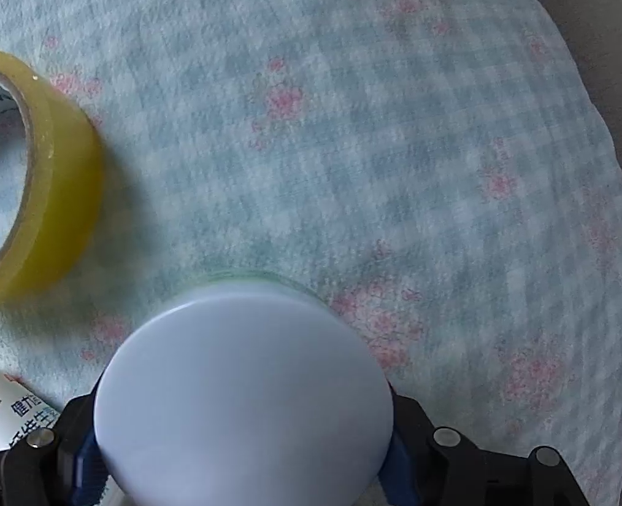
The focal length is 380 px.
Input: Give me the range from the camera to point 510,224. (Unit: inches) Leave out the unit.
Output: 6.6
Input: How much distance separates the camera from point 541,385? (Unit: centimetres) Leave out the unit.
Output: 17.4
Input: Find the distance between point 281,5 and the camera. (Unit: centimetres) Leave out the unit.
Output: 14.2
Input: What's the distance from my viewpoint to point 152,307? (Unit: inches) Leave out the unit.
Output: 5.4
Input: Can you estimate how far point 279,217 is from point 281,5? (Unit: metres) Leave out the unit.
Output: 0.097
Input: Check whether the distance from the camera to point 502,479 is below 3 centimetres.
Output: No
